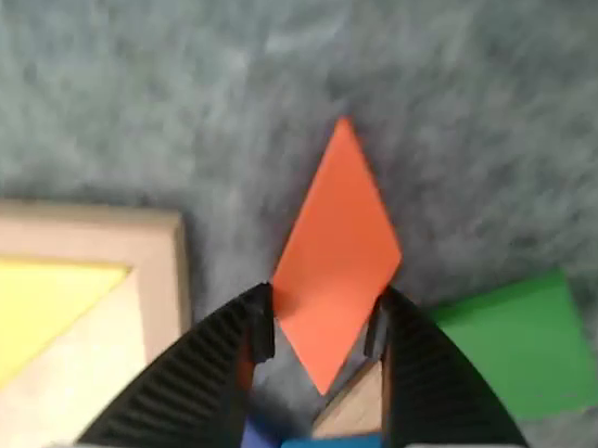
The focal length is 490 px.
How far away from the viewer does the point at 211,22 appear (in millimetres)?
97

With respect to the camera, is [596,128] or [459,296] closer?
[596,128]

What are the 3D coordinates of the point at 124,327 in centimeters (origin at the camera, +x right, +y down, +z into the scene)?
(-4.5, 2.7, 12.9)

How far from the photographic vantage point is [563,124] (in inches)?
4.01

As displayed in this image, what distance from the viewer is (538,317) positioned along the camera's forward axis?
0.384ft

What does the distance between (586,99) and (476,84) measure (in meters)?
0.023

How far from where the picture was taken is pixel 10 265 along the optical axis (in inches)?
4.66

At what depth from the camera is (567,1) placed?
0.091 metres

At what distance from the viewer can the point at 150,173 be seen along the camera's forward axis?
11.4cm

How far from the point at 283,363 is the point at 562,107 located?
0.095 m

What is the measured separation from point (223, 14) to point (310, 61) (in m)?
0.019

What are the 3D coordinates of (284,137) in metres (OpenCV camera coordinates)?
(-0.003, -0.019, 0.107)

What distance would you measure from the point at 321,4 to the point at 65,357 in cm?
11.1

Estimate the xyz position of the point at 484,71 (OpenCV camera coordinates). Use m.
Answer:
(0.037, -0.031, 0.098)

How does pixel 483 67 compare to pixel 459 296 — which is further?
pixel 459 296

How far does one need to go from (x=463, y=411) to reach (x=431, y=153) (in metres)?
0.052

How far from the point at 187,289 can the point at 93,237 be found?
0.086 feet

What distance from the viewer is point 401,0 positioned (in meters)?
0.093

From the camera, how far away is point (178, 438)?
0.264ft

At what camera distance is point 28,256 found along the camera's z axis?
4.61 inches
